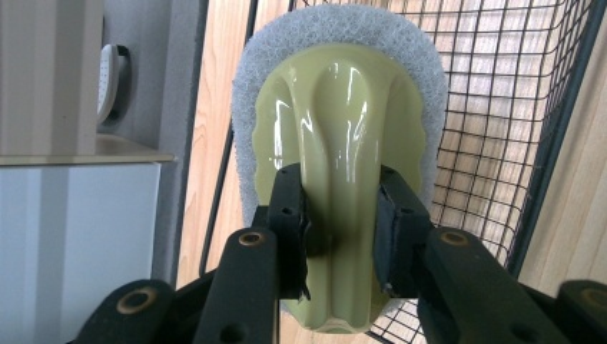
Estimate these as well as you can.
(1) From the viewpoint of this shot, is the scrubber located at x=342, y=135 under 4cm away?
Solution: no
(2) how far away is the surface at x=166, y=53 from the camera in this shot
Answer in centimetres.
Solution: 144cm
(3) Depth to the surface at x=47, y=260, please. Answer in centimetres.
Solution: 110cm
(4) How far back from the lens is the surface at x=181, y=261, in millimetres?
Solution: 403mm
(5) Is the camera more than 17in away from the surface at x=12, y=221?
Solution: yes
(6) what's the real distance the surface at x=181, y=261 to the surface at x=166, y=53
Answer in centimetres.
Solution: 133cm
